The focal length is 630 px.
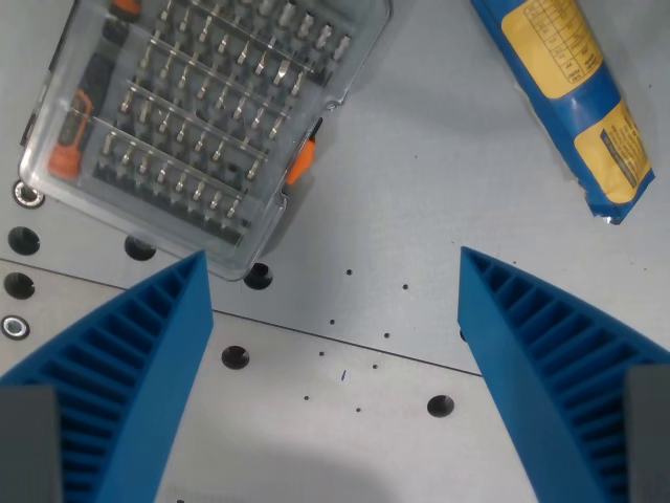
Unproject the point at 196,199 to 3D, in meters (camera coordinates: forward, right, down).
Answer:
(0.343, -0.077, -0.032)

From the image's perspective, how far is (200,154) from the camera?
13.10 inches

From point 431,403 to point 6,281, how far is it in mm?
275

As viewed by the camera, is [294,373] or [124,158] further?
[294,373]

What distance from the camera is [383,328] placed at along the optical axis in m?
0.399

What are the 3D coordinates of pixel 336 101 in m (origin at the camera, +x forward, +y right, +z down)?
(0.327, -0.001, -0.081)

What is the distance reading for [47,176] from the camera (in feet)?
1.110

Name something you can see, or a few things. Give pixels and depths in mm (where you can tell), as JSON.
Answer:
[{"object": "clear plastic case", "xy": [205, 115]}, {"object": "orange-and-black driver handle", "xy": [73, 131], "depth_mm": 327}, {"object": "orange latch", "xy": [302, 162], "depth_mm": 334}, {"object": "blue bag", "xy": [575, 100], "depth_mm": 311}, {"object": "grey counter", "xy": [419, 198], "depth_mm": 362}]

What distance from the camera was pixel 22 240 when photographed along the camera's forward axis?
1.213 feet

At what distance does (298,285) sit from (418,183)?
0.095 meters

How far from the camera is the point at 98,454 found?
101 millimetres

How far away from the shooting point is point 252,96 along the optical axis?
1.049 ft

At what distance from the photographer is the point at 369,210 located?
365mm

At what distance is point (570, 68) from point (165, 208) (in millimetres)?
218

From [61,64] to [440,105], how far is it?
19.3 cm

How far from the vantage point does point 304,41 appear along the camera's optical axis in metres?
0.309

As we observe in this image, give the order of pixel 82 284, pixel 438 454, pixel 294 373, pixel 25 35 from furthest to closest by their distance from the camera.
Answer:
1. pixel 438 454
2. pixel 294 373
3. pixel 82 284
4. pixel 25 35

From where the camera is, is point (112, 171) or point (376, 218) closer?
point (112, 171)
